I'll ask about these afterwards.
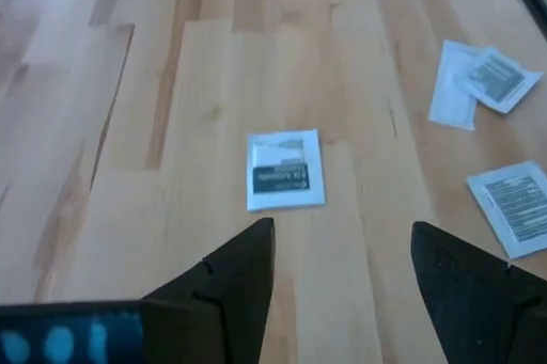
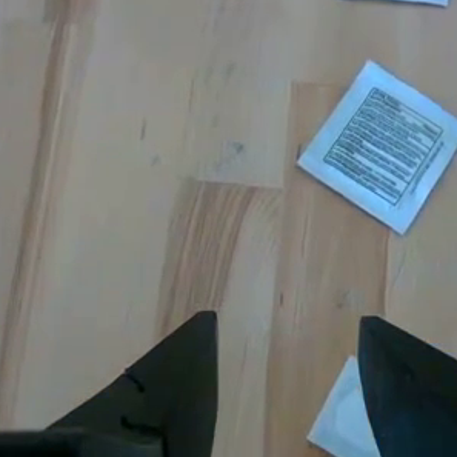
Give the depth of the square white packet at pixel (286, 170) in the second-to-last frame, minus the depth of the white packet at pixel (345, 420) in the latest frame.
0.049 metres
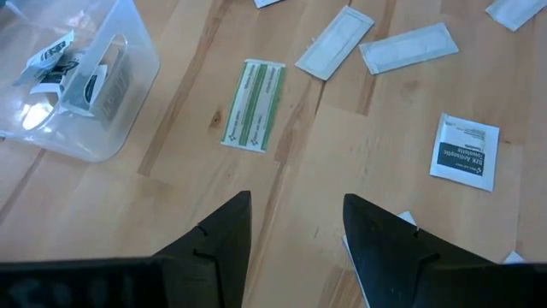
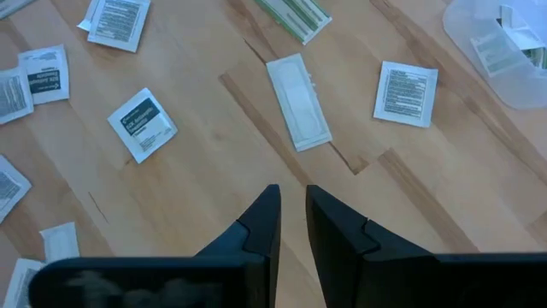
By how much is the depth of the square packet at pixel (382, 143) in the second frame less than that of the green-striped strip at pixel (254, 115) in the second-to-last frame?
0.042 metres
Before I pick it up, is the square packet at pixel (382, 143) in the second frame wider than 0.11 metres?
no
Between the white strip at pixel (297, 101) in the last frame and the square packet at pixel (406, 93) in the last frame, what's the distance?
0.101 metres
